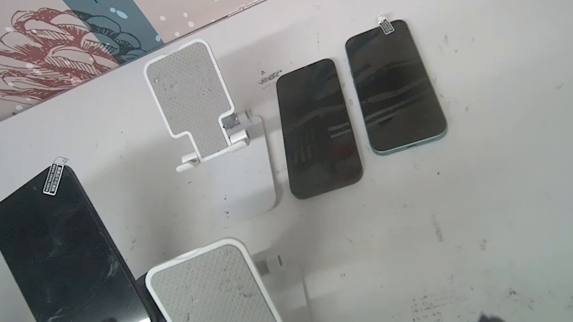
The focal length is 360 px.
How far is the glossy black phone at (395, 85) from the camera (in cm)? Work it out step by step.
True size ~ 7.0 cm
Edges: (358, 97), (428, 76)
Size in the image = sqrt((428 - 358)**2 + (97 - 76)**2) = 73 px
Distance = focal length * true size / size in the image = 360 * 7.0 / 73 = 34.5 cm
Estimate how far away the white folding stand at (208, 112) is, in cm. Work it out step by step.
True size ~ 16.1 cm
Edges: (185, 44), (244, 219)
Size in the image = sqrt((244 - 185)**2 + (219 - 44)**2) = 185 px
Distance = focal length * true size / size in the image = 360 * 16.1 / 185 = 31.3 cm
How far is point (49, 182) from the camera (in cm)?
28.1
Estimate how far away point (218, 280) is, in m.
0.21
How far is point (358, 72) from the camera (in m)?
0.38
